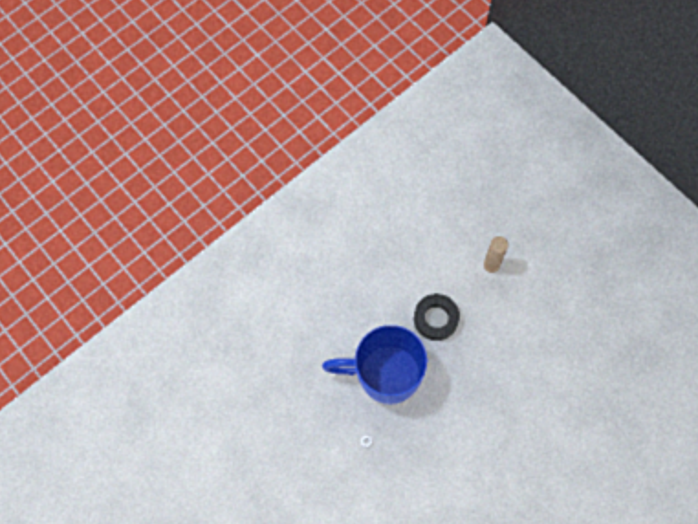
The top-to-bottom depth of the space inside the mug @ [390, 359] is 83 mm.
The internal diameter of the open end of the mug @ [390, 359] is 84 mm.
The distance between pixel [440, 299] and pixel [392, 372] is 114 mm.
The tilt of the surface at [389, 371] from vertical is 90°.
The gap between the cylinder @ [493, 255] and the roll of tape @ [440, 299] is 66 mm.
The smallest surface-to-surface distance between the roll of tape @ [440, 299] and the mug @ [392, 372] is 27 mm.
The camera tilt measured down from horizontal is 70°.
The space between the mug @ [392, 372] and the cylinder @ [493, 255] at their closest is 148 mm.
